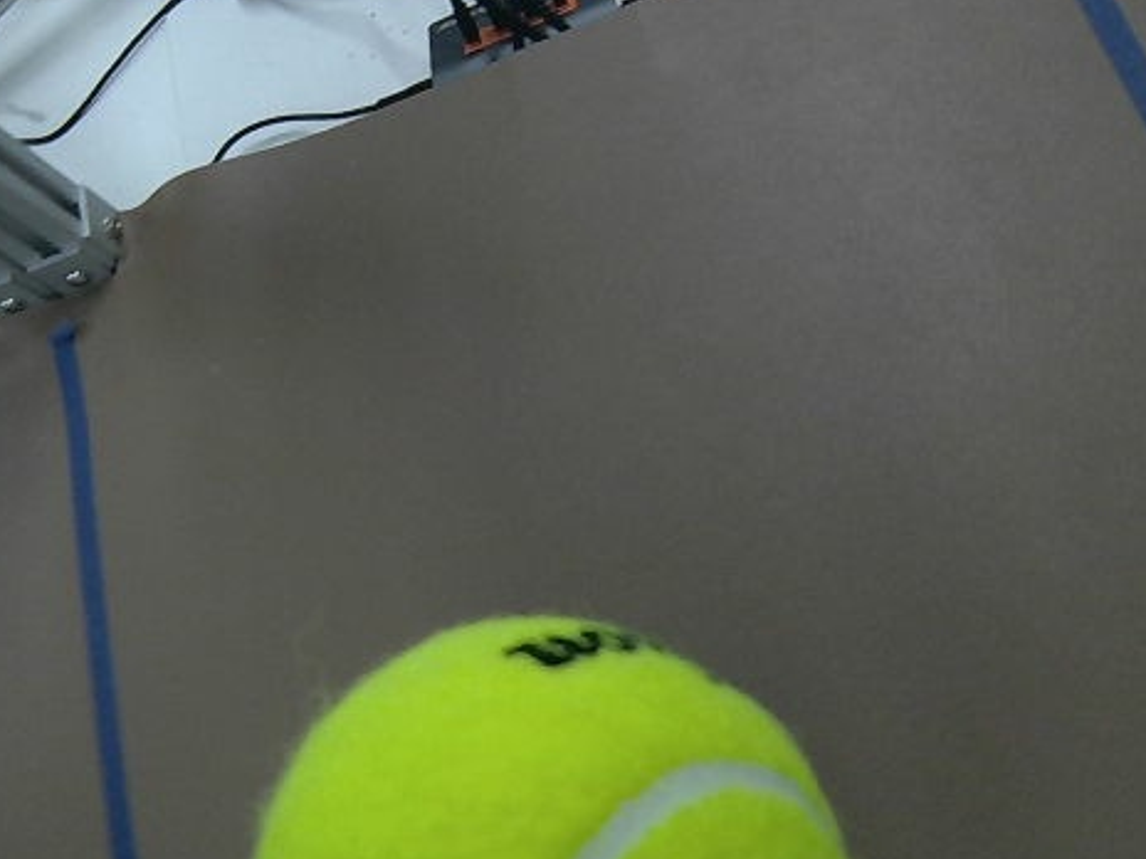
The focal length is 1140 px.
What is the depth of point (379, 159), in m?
0.45
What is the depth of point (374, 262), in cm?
43.6
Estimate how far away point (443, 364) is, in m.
0.41
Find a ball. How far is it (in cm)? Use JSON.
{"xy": [537, 805], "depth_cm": 11.1}
